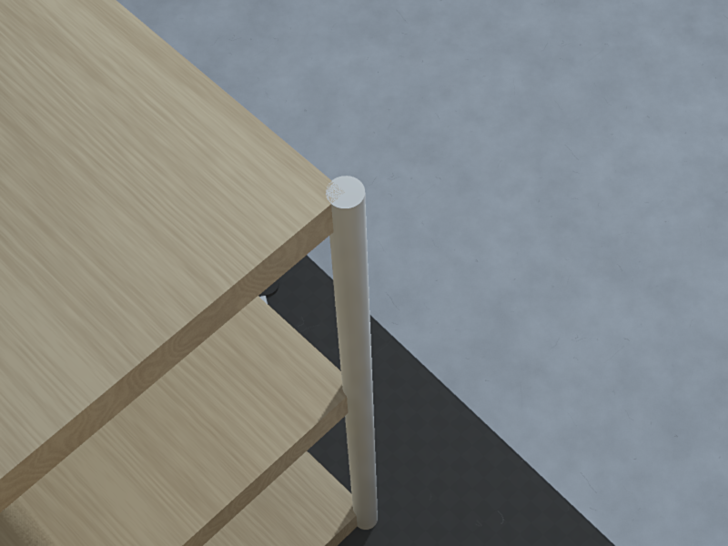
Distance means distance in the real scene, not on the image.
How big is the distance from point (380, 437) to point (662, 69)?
110.0 centimetres

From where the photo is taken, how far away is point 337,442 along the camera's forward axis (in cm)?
71.8

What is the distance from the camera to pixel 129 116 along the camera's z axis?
0.439m

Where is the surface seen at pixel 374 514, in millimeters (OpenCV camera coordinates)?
(6, 128, 678)

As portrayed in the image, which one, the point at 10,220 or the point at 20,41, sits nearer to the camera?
the point at 10,220

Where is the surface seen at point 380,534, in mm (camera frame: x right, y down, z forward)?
(9, 141, 690)

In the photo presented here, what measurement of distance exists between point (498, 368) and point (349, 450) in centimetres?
88.6

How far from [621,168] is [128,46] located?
1225 mm

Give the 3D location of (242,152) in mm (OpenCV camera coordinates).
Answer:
(-41, -40, 430)

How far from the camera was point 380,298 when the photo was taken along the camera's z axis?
4.999ft

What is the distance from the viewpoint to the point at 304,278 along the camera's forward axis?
771 mm

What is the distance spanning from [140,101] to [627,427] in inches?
42.68

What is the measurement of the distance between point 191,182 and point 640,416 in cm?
109.7

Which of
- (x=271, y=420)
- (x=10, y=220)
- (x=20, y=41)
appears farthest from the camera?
(x=271, y=420)

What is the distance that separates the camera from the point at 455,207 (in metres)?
1.586

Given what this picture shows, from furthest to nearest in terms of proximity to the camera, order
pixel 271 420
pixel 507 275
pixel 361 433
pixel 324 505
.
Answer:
pixel 507 275 → pixel 324 505 → pixel 361 433 → pixel 271 420

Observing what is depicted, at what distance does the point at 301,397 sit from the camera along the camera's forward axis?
21.60 inches

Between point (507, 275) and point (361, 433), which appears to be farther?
point (507, 275)

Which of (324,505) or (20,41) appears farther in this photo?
(324,505)

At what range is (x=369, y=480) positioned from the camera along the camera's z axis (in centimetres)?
63.2

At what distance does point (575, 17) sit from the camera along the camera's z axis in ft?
5.689

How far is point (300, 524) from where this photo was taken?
67.6cm

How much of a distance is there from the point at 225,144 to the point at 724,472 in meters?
1.100
